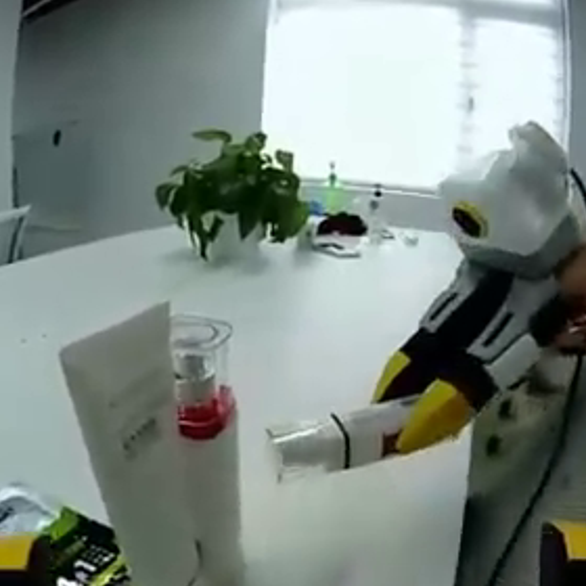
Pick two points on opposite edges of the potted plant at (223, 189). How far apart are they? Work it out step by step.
Actual size: about 36.5 cm
Endpoints: (157, 204), (296, 174)
Size in the image = sqrt((296 - 157)^2 + (204 - 174)^2) = 142 px
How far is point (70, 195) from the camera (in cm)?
297.3
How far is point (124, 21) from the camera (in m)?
2.440
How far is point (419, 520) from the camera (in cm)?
30.8
